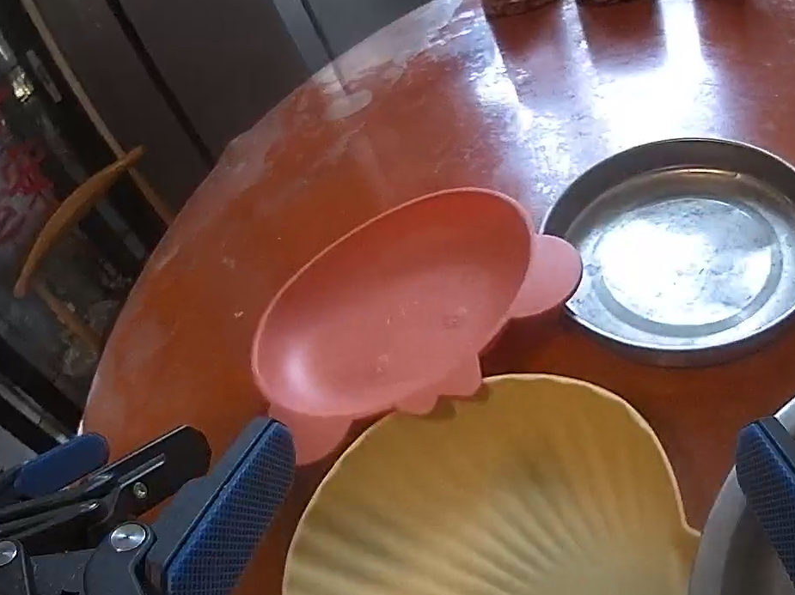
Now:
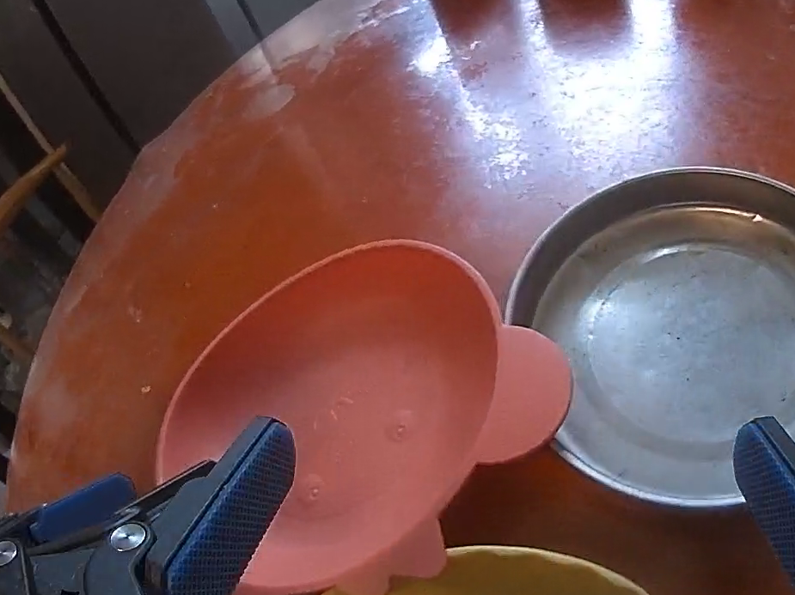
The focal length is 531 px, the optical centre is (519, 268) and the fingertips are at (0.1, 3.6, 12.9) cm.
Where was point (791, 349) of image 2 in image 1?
[758, 264]
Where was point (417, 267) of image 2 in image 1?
[472, 205]
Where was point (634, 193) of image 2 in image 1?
[640, 156]
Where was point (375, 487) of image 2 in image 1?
[430, 356]
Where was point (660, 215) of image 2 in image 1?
[662, 175]
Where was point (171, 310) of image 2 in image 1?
[261, 256]
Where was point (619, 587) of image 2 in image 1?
[610, 401]
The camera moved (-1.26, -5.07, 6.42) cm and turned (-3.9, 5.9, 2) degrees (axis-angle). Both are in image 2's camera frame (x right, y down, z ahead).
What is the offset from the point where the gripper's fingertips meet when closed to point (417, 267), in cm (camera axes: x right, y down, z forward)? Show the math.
In image 1: (472, 205)
Lens distortion: small
With the camera's turn undone = (472, 205) rotated by (3.9, -5.9, -2) degrees = (412, 169)
Shift in y = 169 - 267 = -98 px
Pixels from centre = 169 - 268 = -99 px
Depth = (focal length * move down - pixels from centre * move ahead) / shift = (531 * (-5.07) - (-99) * 6.42) / (-98) = (-2692.17 - (-635.58)) / (-98) = -2056.59 / (-98) = 21.0 cm
Right of the camera = (x - centre x) * depth / focal length = (417 - 519) * 21.0 / 531 = -4.0 cm
Down from the camera = (y - centre y) * depth / focal length = (267 - 268) * 21.0 / 531 = 0.0 cm
Offset = (right, down, depth) - fingertips = (-4.0, 0.0, 21.0) - (0.1, 3.6, 12.9) = (-4.1, -3.6, 8.1) cm
Is that point where the fingertips would close? no
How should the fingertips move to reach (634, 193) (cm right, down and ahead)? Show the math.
In image 1: (640, 156)
Lens distortion: small
With the camera's turn undone = (640, 156) rotated by (3.9, -5.9, -2) degrees = (581, 117)
Shift in y = 117 - 193 = -76 px
Pixels from centre = 117 - 268 = -151 px
Depth = (focal length * move down - pixels from centre * move ahead) / shift = (531 * (-5.07) - (-151) * 6.42) / (-76) = (-2692.17 - (-969.42)) / (-76) = -1722.75 / (-76) = 22.7 cm
Right of the camera = (x - centre x) * depth / focal length = (634 - 519) * 22.7 / 531 = 4.9 cm
Down from the camera = (y - centre y) * depth / focal length = (193 - 268) * 22.7 / 531 = -3.2 cm
Offset = (right, down, depth) - fingertips = (4.9, -3.2, 22.7) - (0.1, 3.6, 12.9) = (4.8, -6.8, 9.8) cm
Is that point where the fingertips would close? no
